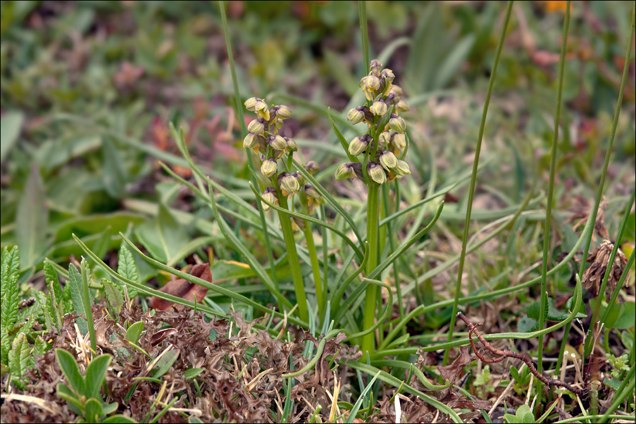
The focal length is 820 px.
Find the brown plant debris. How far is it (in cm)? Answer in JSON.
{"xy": [511, 355], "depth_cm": 20.1}
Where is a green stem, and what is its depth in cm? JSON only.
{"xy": [371, 267], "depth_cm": 21.0}
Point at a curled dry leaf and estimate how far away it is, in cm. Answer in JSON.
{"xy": [183, 288], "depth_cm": 23.0}
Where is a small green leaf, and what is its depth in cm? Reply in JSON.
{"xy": [31, 219], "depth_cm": 27.5}
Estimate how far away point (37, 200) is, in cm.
27.8
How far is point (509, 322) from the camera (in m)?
0.252
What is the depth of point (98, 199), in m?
0.308
